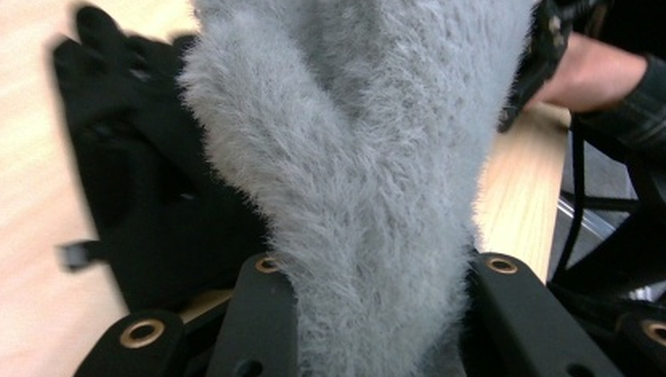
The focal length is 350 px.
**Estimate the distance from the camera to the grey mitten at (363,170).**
Estimated at 67 millimetres.

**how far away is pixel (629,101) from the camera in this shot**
Roughly 293 millimetres from the viewpoint.

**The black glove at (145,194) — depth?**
Approximately 179 millimetres.

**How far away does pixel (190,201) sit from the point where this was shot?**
Somewhere near 189 millimetres.

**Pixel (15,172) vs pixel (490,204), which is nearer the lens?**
Pixel (15,172) is nearer the lens.

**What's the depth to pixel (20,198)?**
Roughly 175 millimetres from the viewpoint.

